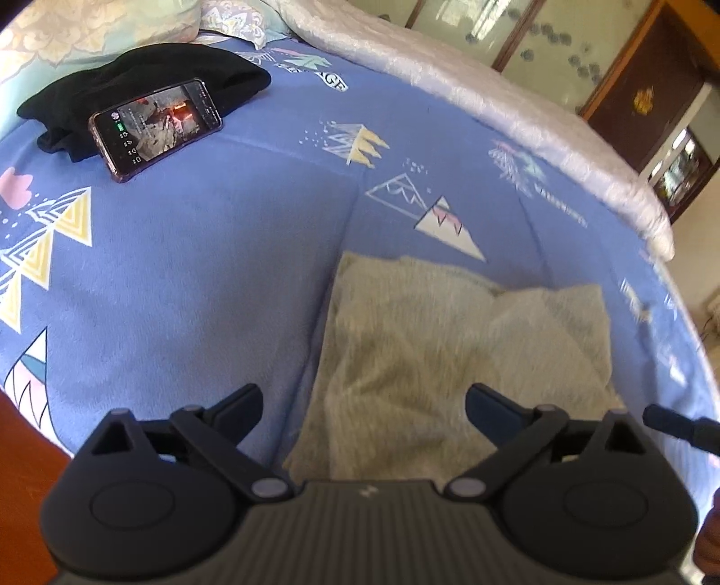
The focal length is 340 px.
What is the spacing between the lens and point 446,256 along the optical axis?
315 mm

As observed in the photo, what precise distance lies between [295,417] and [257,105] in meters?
0.41

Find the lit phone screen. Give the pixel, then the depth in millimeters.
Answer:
(158, 122), 239 millimeters

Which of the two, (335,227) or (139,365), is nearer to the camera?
(139,365)

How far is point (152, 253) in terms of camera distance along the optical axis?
0.629 feet

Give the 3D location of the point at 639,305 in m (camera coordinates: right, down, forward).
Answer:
(0.534, -0.006, 0.500)

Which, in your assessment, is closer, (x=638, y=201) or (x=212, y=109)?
(x=212, y=109)

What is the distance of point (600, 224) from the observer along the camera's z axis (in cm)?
68.2

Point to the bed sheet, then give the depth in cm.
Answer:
(203,279), 19.7 cm

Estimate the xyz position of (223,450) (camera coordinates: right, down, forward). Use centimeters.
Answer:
(-3.5, 3.4, 7.0)

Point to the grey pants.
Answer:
(441, 342)

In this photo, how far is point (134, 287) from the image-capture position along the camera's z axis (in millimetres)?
172

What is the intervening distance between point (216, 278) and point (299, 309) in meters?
0.06

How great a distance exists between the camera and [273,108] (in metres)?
0.38

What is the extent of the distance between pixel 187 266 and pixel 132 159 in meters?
0.14

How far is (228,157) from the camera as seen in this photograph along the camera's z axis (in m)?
0.29

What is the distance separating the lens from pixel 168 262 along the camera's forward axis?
19.3 centimetres

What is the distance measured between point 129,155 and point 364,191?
23.6 cm

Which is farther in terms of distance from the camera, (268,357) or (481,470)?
(268,357)

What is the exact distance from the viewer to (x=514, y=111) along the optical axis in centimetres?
75.4
